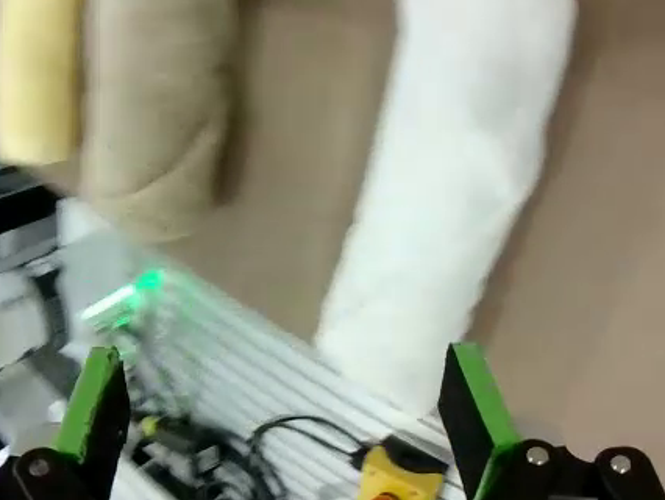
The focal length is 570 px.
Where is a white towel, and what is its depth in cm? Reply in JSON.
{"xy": [456, 161], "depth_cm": 22.8}
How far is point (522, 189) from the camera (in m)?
0.234
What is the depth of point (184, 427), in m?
0.789
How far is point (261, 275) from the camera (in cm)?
41.6
